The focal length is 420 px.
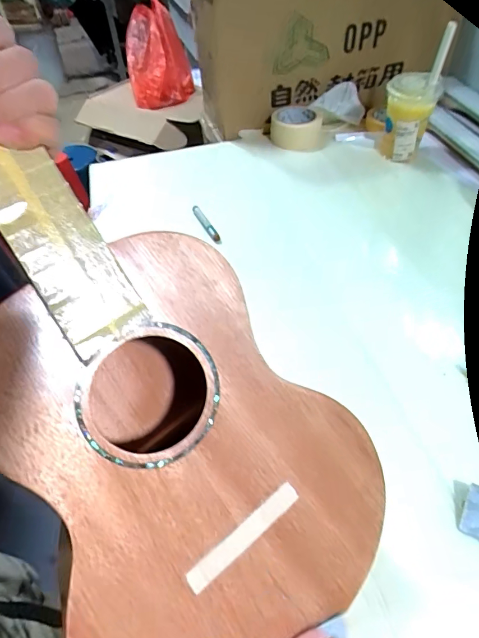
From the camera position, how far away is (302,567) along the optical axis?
284 millimetres

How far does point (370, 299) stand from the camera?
2.371ft

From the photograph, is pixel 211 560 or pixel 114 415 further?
pixel 114 415

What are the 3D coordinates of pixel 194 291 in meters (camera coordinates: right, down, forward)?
(-0.028, -0.017, 0.258)

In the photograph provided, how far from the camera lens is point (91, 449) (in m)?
0.232

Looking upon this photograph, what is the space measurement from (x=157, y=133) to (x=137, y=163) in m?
0.271

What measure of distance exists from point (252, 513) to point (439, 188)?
62.9 cm

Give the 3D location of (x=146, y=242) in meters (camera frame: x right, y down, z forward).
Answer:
(-0.055, -0.045, 0.247)

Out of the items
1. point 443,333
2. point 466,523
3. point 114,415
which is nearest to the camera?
point 114,415

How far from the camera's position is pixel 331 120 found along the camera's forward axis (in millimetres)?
850

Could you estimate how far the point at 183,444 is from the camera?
0.828ft

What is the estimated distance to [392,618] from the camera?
0.339m

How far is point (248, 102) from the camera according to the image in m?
0.946

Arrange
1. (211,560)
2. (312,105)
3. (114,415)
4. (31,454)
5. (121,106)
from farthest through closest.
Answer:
(121,106), (312,105), (114,415), (211,560), (31,454)

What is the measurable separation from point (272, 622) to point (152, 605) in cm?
8.5

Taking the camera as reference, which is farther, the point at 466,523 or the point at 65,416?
the point at 466,523

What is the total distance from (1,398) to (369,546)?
0.880 feet

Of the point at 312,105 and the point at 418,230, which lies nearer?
the point at 418,230

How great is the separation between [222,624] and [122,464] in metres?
0.121

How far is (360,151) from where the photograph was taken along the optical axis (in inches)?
31.53

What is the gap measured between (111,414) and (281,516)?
0.141 m

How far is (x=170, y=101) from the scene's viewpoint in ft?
3.748

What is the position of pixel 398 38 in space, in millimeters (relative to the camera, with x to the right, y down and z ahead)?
(296, -523, 778)
